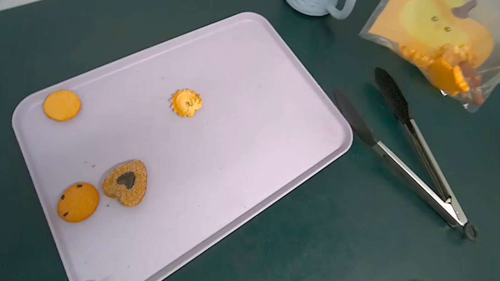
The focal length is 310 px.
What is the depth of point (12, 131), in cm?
37.6
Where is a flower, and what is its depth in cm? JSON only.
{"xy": [186, 103], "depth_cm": 42.2}
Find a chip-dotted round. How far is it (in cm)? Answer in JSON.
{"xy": [77, 201], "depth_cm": 34.5}
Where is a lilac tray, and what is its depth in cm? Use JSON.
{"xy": [246, 130], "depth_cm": 42.2}
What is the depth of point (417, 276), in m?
0.370
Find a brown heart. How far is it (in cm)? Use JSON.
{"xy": [126, 182], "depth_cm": 36.0}
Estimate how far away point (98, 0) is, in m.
0.489
